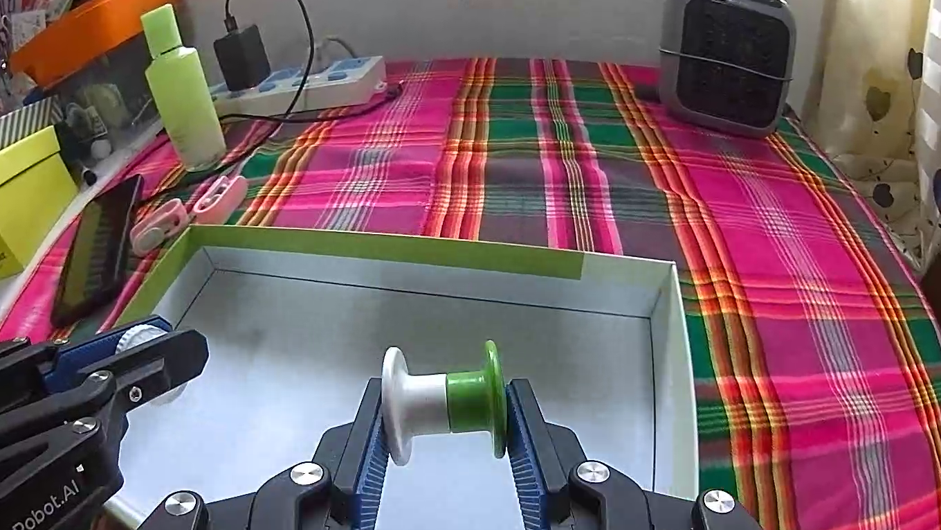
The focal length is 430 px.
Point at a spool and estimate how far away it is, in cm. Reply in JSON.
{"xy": [464, 400], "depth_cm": 10.4}
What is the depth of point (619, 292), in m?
0.167
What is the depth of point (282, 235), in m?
0.194
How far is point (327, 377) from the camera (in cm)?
17.3
